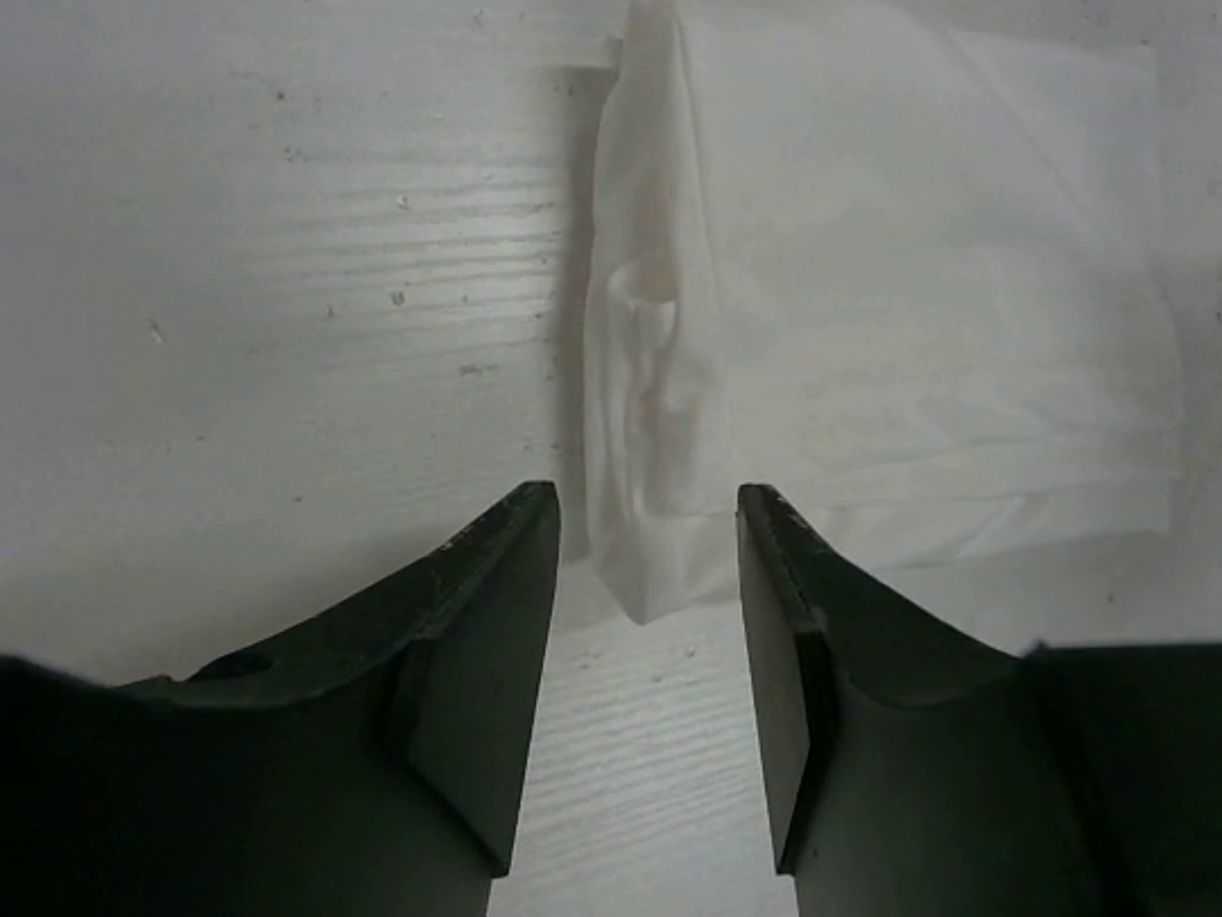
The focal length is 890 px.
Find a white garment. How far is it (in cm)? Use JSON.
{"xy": [872, 297], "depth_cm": 19.4}
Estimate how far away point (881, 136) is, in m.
0.188
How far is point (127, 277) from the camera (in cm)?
15.9
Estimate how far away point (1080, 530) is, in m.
0.234
